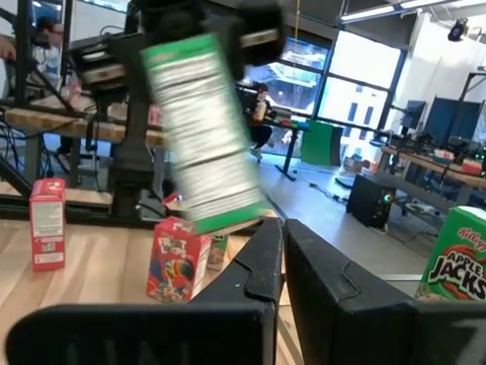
* **real length of the red box at 47,198:** 13.9 centimetres.
* **the red box at 47,198 depth value:** 47.1 centimetres.
